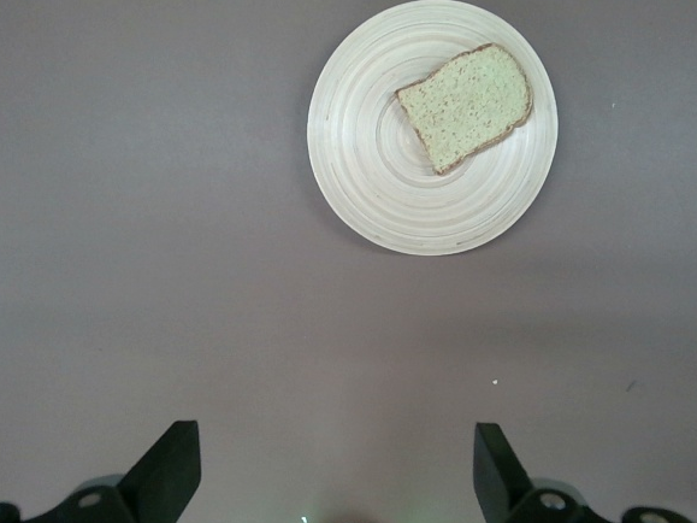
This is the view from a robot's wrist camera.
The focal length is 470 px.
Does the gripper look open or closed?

The gripper looks open, with a wide gap between its two fingers.

Depth estimate for the plate at 376,186, please. (in inches)

about 24.1 inches

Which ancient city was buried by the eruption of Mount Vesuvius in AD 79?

Pompeii was buried by that eruption, along with nearby towns such as Herculaneum.

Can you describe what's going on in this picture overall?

The camera looks down on a smooth grey surface that is mostly bare. Near the top is a round, whitish plate with a ringed pattern and a single slice of bread on it. Two black gripper fingers reach in from the bottom corners and aren't holding anything.

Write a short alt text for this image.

A slice of bread sits on a round, pale plate on a plain grey surface, with two dark gripper fingers below.

